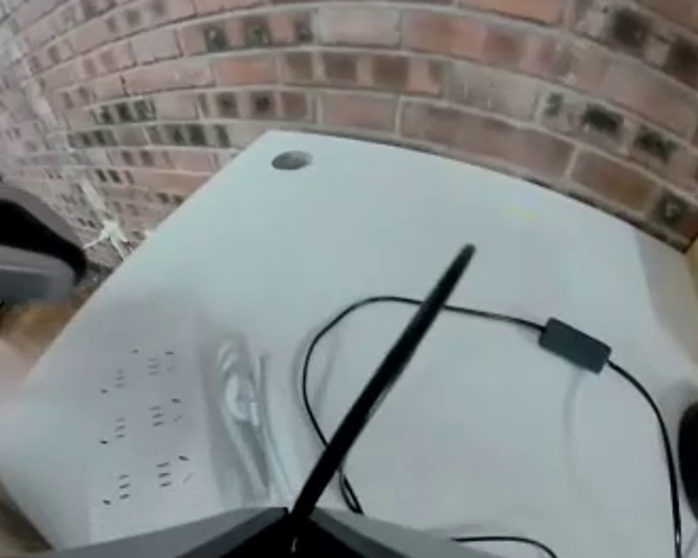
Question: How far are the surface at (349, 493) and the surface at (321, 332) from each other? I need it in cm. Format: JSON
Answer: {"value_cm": 12.7}

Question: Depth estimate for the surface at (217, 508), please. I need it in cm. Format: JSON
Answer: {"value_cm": 16.1}

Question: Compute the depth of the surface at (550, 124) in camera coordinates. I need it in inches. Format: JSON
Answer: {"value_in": 14.7}

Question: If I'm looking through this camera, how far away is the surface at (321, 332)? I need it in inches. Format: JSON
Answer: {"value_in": 10.1}

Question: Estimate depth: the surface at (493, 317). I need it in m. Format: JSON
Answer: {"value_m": 0.276}

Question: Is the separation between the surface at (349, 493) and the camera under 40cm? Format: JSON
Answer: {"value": true}

